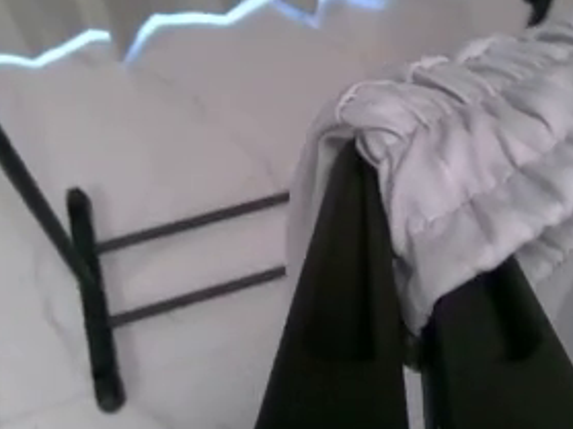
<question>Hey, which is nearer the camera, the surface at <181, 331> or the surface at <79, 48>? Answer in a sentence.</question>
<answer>Comparing the surface at <181, 331> with the surface at <79, 48>, the nearer to the camera is the surface at <181, 331>.</answer>
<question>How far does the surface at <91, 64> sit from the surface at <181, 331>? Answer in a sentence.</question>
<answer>Going straight from the surface at <181, 331> to the surface at <91, 64> covers 65 centimetres.</answer>
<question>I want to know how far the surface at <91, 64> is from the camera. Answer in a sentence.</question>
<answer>The camera sees the surface at <91, 64> at a depth of 143 centimetres.</answer>
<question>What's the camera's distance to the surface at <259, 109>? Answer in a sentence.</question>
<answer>Judging by eye, the surface at <259, 109> is 136 centimetres from the camera.</answer>
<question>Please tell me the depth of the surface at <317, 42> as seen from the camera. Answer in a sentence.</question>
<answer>From the viewpoint of this photo, the surface at <317, 42> is 146 centimetres away.</answer>
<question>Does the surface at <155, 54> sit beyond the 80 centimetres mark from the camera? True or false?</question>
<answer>true</answer>
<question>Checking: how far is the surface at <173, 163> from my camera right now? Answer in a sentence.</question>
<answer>The estimated depth of the surface at <173, 163> from the camera is 129 centimetres.</answer>
